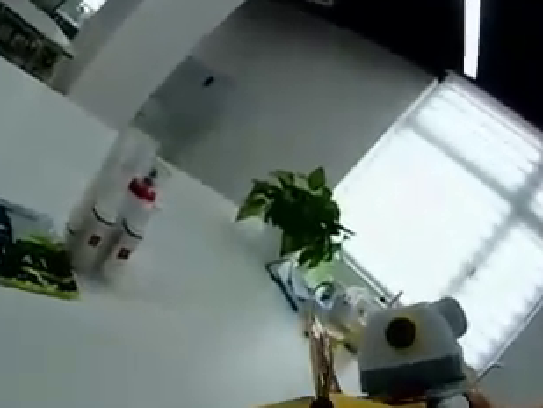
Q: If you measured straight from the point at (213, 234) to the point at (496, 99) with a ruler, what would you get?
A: 2.67 m
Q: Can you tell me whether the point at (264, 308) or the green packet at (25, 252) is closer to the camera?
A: The green packet at (25, 252)
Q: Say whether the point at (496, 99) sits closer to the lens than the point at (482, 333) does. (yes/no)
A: No
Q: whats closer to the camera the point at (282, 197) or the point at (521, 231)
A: The point at (282, 197)
